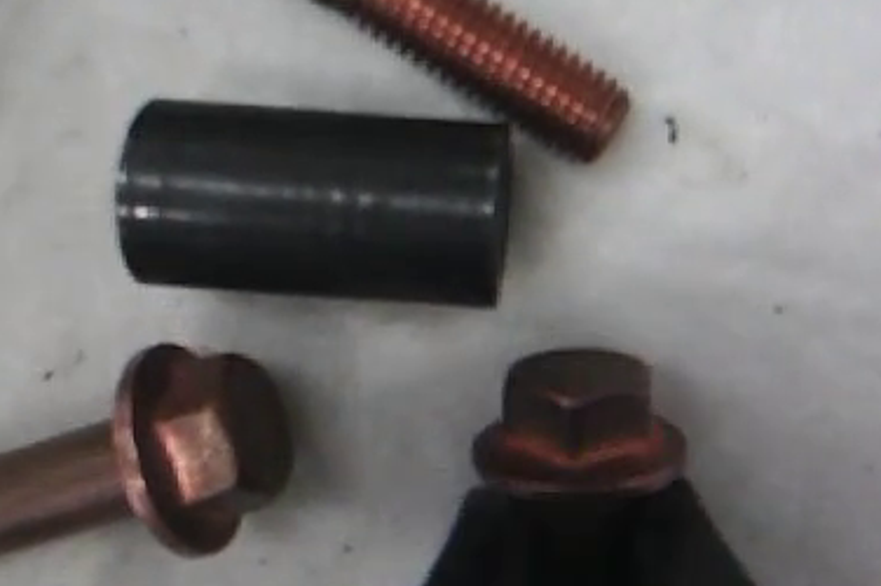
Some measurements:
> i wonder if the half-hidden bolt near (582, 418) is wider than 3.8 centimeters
No
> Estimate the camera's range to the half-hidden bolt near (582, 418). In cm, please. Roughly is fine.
10 centimeters
